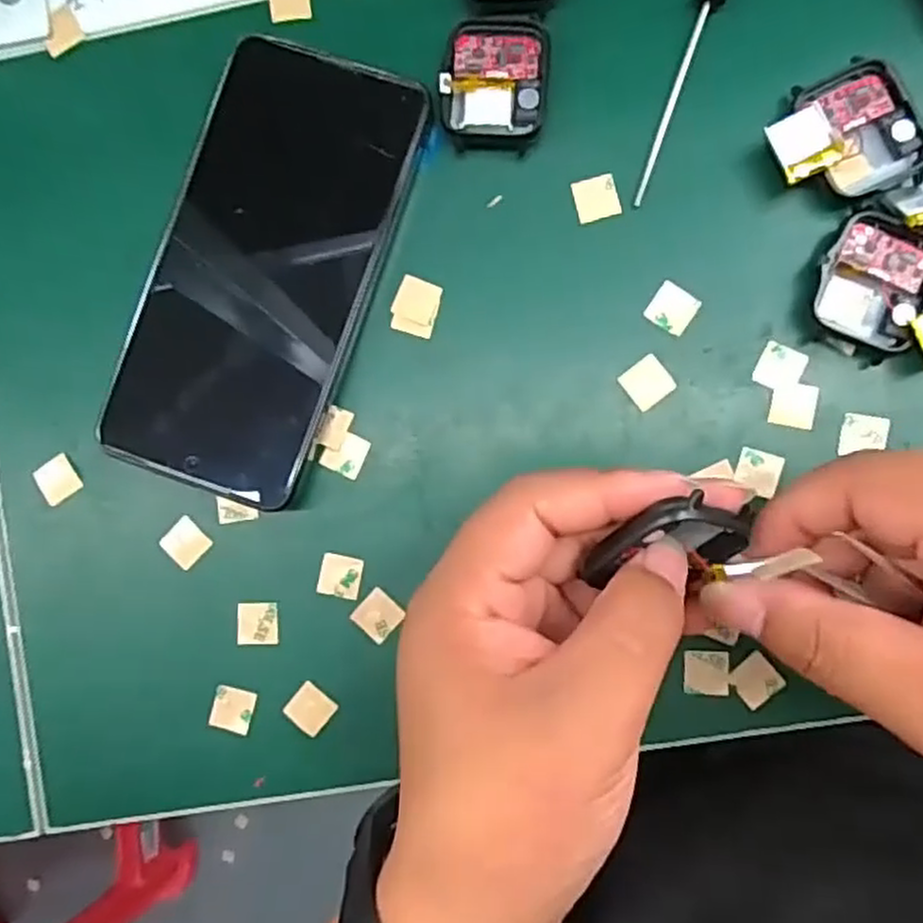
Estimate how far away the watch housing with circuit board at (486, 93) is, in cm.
27.3
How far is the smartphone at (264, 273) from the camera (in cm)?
27.6
